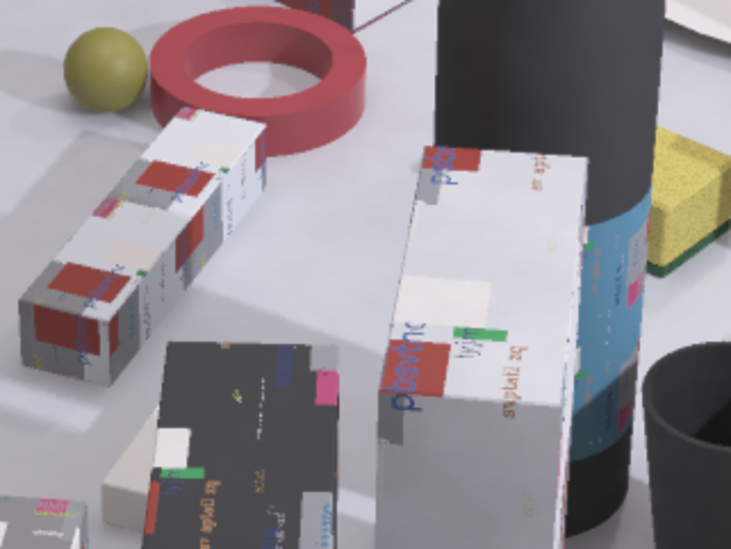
depth order pixel (613, 130) vs pixel (167, 1) - farther ... pixel (167, 1)
the ball at (105, 69) z-depth (centimeters) ... 157
farther object (pixel (618, 349) | pixel (203, 30)) ... pixel (203, 30)
camera depth of pixel (167, 162) (centimeters) ... 149
